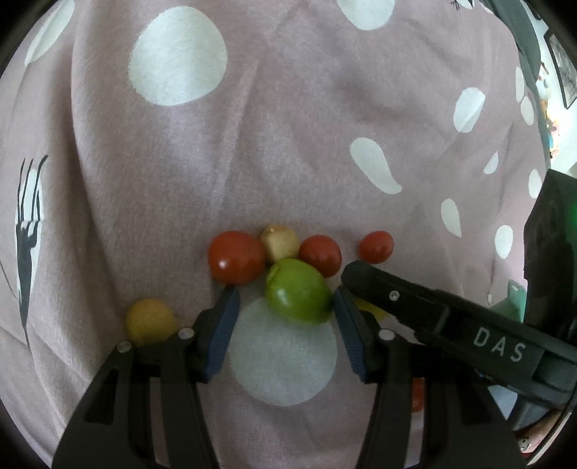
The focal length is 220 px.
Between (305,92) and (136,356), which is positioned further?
(305,92)

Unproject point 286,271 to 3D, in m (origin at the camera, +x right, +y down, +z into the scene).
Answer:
(-0.001, 0.018, 0.115)

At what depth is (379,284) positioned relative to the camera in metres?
0.099

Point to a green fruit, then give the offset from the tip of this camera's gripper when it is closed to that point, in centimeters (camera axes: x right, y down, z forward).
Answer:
(298, 290), offset (0.5, -0.7, -2.1)

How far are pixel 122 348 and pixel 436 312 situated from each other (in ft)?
0.401

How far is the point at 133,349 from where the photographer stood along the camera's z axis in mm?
64

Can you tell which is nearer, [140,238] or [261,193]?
[140,238]

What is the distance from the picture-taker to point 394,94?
0.546ft

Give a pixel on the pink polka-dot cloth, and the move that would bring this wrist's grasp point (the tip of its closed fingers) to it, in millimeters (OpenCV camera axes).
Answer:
(289, 152), offset (0, -93, 15)

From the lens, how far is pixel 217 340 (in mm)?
81

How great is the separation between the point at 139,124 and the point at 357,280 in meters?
0.143

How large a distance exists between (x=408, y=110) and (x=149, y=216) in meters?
0.247

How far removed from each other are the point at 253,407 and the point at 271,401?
0.44 inches

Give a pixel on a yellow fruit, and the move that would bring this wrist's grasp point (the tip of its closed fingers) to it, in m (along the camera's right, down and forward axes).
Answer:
(150, 321), offset (-0.064, 0.005, -0.048)

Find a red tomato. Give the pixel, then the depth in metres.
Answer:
(236,256), 0.110 metres

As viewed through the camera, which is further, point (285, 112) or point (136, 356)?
point (285, 112)

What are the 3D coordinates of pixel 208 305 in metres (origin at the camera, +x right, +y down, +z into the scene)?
(-0.044, 0.039, 0.113)

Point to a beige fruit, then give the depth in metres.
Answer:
(280, 242), 0.128 metres

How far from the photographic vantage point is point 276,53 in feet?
0.416

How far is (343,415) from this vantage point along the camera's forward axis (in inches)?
4.14

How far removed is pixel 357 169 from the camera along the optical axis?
0.589 feet

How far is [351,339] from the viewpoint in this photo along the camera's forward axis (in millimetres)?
86
